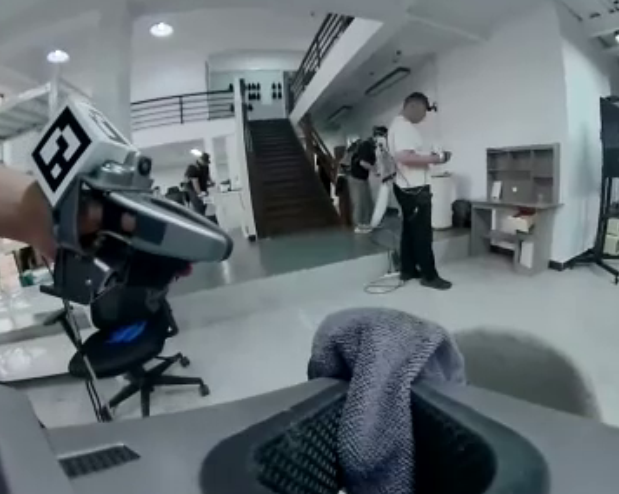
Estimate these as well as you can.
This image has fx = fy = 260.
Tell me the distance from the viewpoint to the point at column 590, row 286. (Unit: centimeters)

150

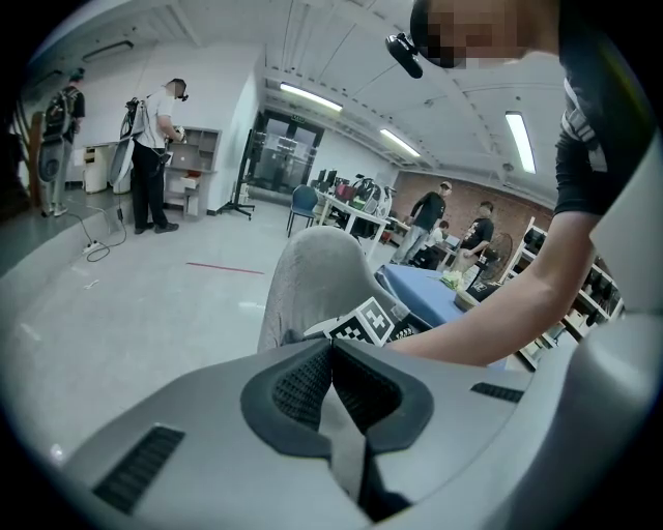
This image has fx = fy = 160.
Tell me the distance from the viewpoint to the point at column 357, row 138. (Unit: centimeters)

398

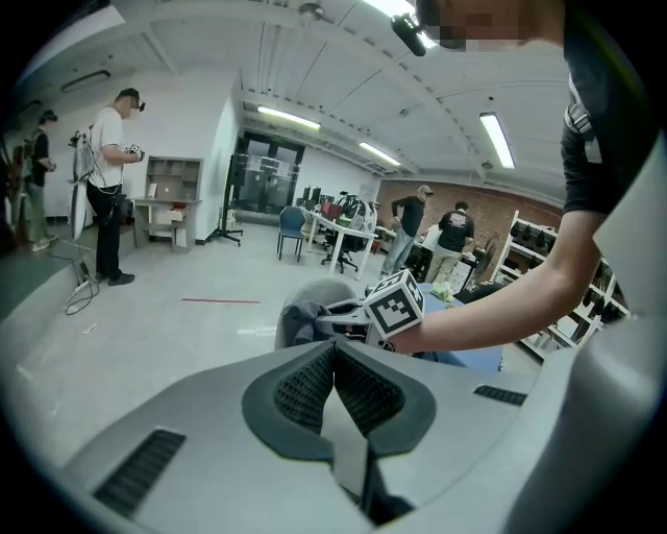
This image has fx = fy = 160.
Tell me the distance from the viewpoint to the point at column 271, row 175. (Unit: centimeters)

432

